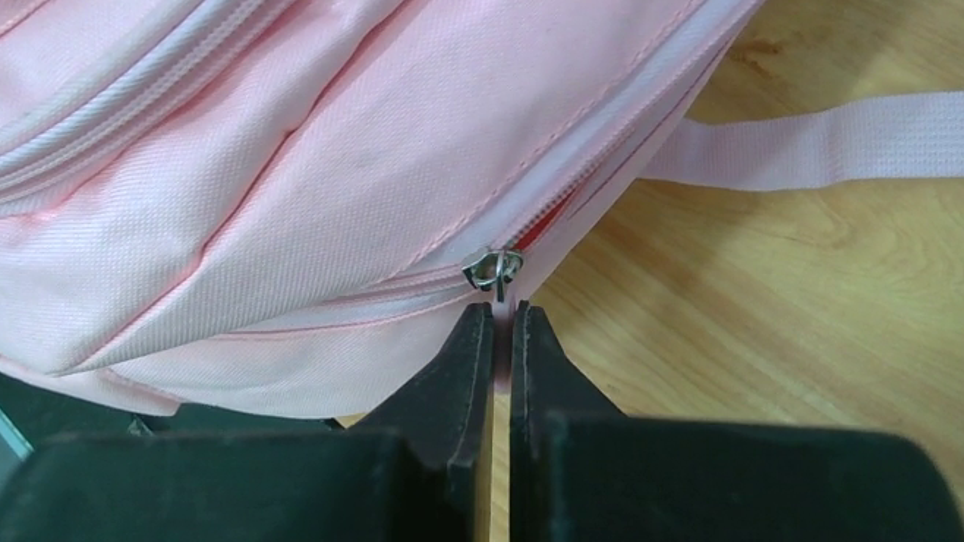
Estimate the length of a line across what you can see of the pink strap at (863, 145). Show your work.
Physical size ≈ 2.5 cm
Endpoints: (862, 101), (864, 178)
Size in pixels = sqrt((864 - 862)^2 + (178 - 101)^2) = 77 px
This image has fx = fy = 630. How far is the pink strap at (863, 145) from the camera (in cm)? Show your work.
Depth = focal length * physical size / size in pixels = 630 * 2.5 / 77 = 20.5 cm
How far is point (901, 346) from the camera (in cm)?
19.2
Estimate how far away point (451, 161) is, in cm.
12.0
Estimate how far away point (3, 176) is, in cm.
11.5
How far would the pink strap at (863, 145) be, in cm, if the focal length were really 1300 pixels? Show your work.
Depth = focal length * physical size / size in pixels = 1300 * 2.5 / 77 = 42.2 cm
